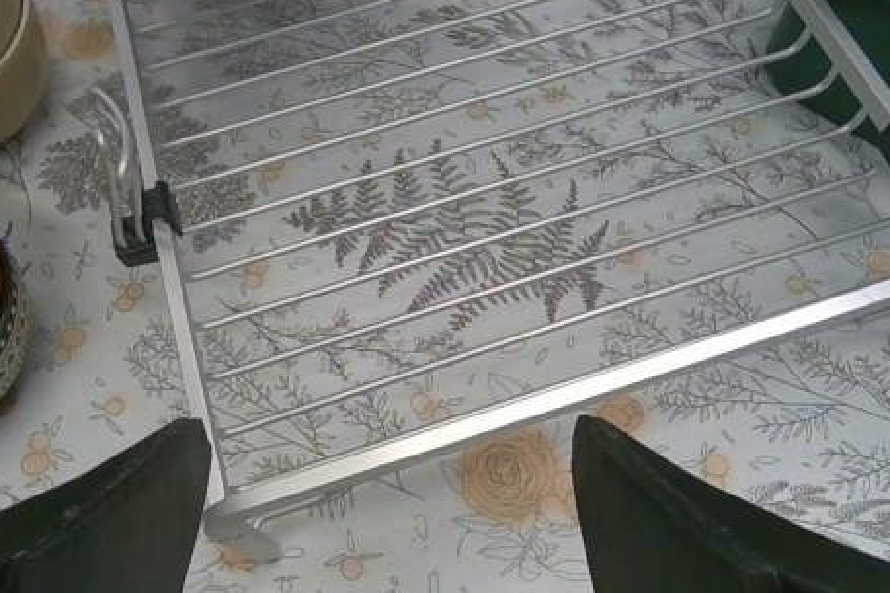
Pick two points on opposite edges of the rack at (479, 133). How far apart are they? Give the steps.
Physical size ≈ 31.8 cm
Edges: (116, 245), (829, 8)
Size in pixels = √((829 − 116)² + (245 − 8)²) = 751 px
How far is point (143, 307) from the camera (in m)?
0.368
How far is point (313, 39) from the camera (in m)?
0.423
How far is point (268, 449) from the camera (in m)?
0.339
